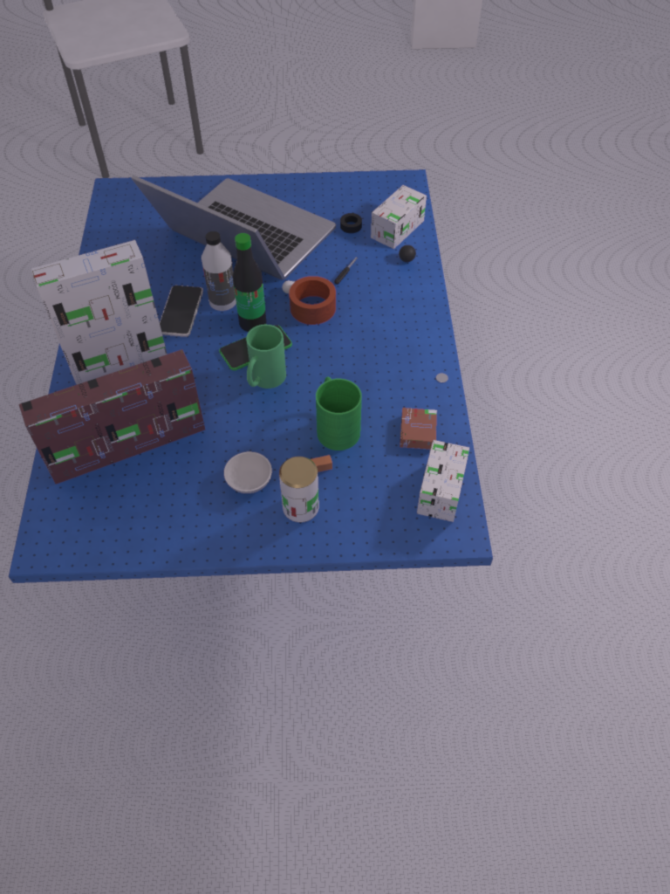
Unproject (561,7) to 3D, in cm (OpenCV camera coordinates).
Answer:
(108.4, -210.3, 384.8)

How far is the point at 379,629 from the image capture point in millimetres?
2006

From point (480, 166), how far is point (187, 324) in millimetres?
1832

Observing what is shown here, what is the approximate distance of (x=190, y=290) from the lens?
5.912ft

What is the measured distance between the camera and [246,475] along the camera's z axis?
151.5 centimetres

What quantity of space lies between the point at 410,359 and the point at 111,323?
609 millimetres

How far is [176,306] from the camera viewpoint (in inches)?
69.80

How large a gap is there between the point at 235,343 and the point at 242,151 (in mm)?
1758

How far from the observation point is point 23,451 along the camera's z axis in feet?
7.641

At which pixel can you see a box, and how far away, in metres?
(398,216), 1.846 metres

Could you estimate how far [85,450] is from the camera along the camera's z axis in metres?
1.472

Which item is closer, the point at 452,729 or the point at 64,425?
the point at 64,425

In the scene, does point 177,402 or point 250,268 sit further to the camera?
point 250,268

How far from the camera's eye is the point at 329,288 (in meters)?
1.747

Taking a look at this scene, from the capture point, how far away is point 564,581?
2082mm

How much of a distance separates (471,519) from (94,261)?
0.830 m

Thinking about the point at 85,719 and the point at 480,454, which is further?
the point at 480,454

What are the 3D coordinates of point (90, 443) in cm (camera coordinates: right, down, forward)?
(-44.6, -0.7, 146.4)
